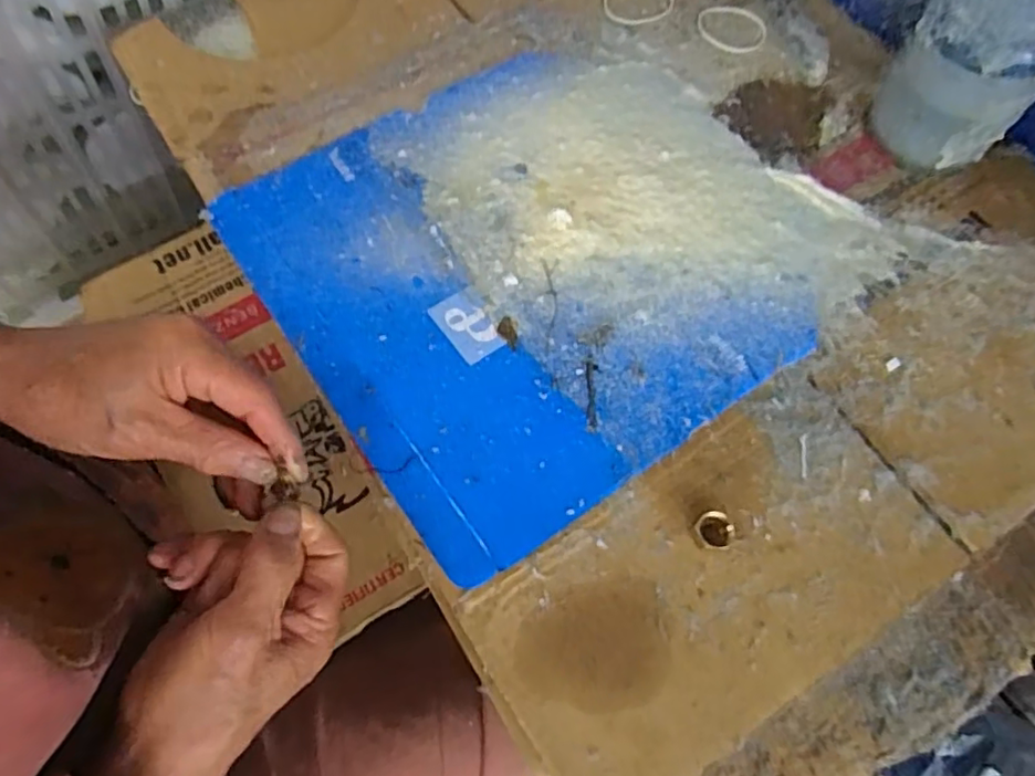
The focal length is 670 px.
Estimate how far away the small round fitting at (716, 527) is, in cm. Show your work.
Endpoints: (692, 529), (735, 529)
Real size ≈ 2.2 cm
Apparent size = 735 - 692 = 43 px
Distance = focal length * real size / apparent size = 670 * 2.2 / 43 = 34.3 cm
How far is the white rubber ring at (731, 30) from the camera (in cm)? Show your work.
Endpoints: (697, 29), (767, 29)
Real size ≈ 5.3 cm
Apparent size = 767 - 697 = 70 px
Distance = focal length * real size / apparent size = 670 * 5.3 / 70 = 50.7 cm
